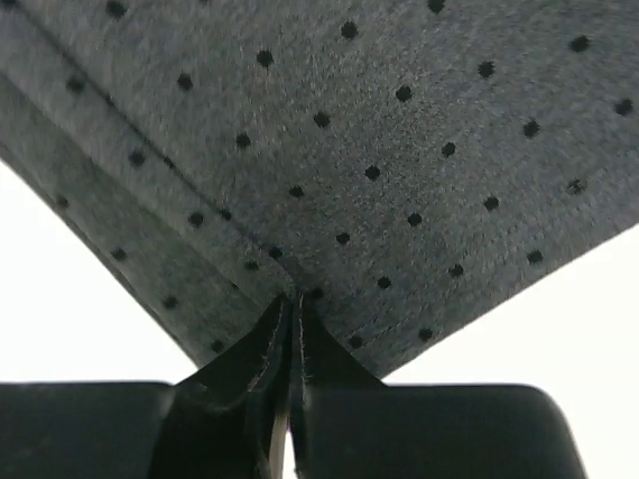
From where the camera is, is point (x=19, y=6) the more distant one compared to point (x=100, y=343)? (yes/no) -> No
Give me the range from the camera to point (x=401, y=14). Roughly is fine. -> 11 cm
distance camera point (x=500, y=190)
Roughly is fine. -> 13 cm
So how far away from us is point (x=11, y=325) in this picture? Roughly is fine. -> 15 cm
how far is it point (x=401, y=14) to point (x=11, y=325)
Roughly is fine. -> 16 cm
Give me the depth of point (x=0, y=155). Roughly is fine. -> 13 cm
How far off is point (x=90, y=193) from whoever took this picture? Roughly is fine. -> 13 cm
